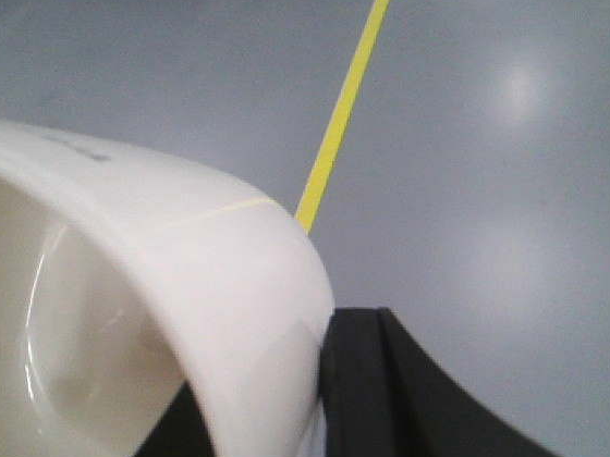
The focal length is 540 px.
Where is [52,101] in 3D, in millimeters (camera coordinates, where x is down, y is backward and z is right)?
(-457, -1940, -906)

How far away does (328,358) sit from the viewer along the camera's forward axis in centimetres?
11.2

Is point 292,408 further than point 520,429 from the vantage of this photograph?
No

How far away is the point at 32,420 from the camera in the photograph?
0.592ft

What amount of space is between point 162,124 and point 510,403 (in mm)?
1304

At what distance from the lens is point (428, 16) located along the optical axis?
2017 millimetres

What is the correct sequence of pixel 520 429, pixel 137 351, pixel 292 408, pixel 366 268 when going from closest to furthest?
pixel 292 408 → pixel 137 351 → pixel 520 429 → pixel 366 268

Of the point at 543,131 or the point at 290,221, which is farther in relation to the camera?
the point at 543,131

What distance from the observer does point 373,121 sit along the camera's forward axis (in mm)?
1674

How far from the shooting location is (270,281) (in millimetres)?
118

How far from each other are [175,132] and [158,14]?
816 mm

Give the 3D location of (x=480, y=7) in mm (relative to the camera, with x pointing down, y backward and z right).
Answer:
(-833, -2018, 659)

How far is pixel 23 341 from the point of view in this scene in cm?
18.1

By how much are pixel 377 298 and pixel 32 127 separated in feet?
3.88

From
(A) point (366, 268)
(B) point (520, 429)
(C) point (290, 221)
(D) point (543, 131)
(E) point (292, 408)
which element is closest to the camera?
(E) point (292, 408)

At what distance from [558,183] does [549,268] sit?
0.913ft

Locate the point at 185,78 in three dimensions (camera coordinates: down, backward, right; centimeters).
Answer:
(-54.1, -193.6, -43.1)

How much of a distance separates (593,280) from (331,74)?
3.447 ft

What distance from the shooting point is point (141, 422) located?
182mm

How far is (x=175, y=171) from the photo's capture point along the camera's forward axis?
0.417 ft

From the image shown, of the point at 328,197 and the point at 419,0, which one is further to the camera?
the point at 419,0

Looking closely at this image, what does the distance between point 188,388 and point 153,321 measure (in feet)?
0.32

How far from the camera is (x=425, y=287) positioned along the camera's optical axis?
1.27 meters
